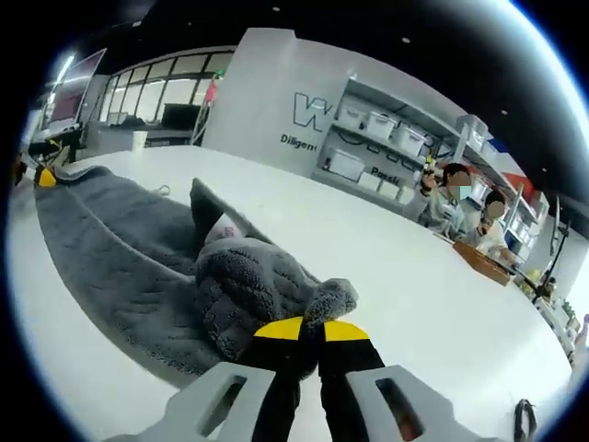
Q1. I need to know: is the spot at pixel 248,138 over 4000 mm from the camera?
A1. no

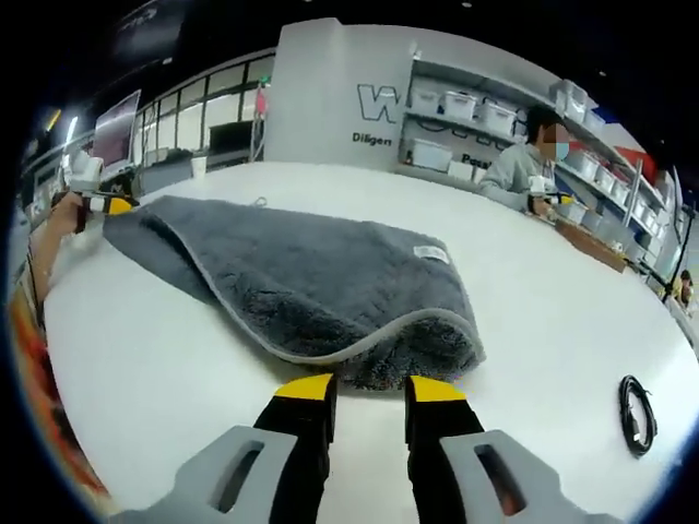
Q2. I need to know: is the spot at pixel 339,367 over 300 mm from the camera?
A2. no

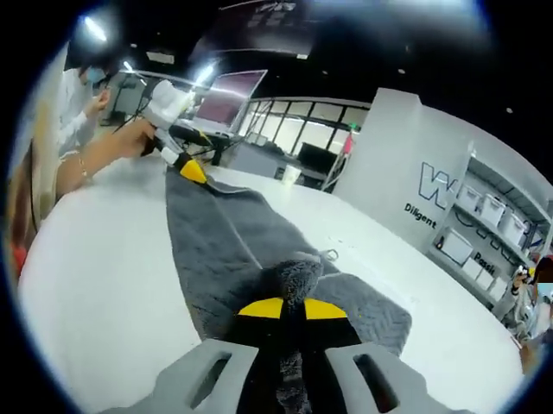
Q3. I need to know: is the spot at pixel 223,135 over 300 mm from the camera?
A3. yes

